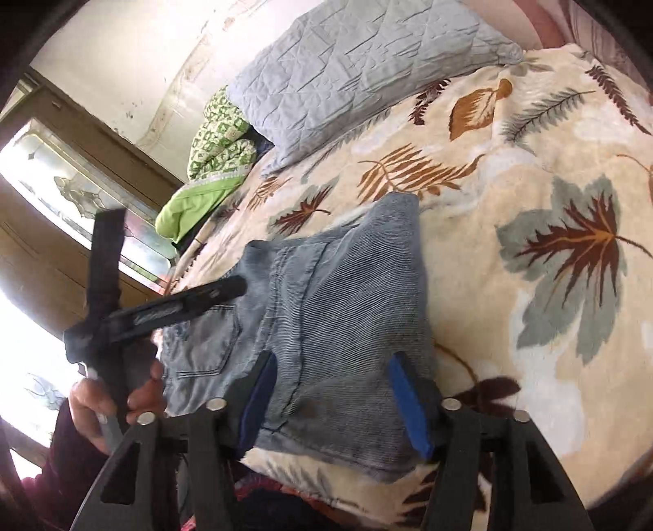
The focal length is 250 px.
Give me the range from the camera to pixel (x=215, y=204). Use cm. Number only.
66.1
Which of pixel (x=230, y=297) or pixel (x=451, y=411) is the shorter distance from the camera?
pixel (x=451, y=411)
depth of pixel (x=513, y=407)
Use cm. Number only.
10.0
